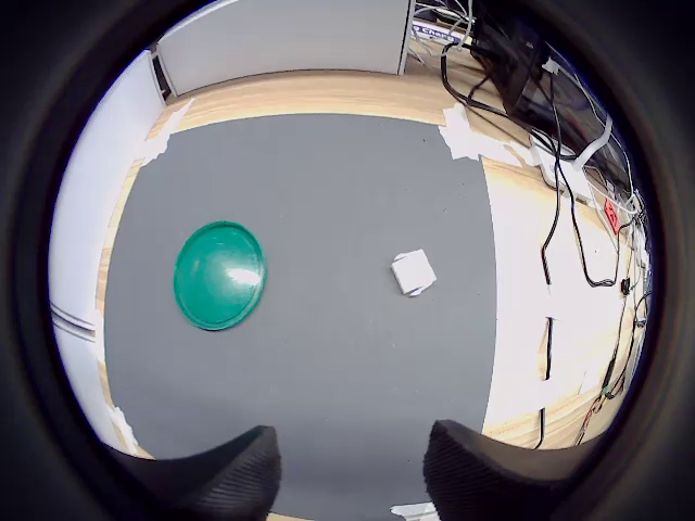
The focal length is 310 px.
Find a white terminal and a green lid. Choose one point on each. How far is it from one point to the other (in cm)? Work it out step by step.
White terminal: pixel (413, 271), depth ≈ 21.2 cm
Green lid: pixel (217, 275), depth ≈ 21.9 cm
Difference across the image ≈ 14.6 cm
Depth difference = 21.9 - 21.2 = 0.7 cm
Distance = sqrt(difference across the image^2 + depth difference^2) = sqrt(14.6^2 + 0.7^2) = 14.6 cm
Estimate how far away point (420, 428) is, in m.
0.19
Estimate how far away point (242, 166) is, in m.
0.25
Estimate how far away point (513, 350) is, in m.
0.20
